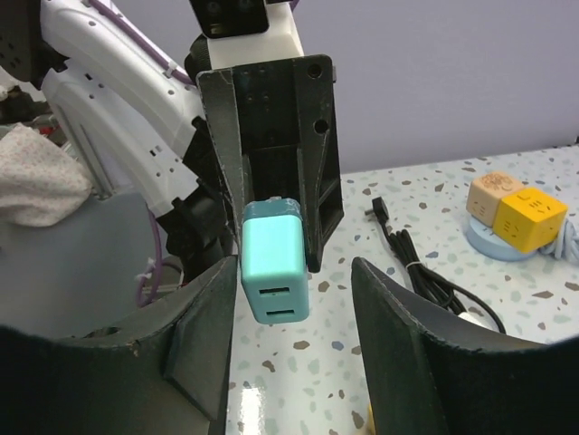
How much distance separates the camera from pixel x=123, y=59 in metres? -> around 0.338 m
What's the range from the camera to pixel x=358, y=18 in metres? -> around 0.607 m
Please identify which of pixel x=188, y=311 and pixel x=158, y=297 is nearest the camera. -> pixel x=188, y=311
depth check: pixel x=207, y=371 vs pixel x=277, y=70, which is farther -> pixel x=277, y=70
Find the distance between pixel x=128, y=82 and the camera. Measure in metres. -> around 0.347 m
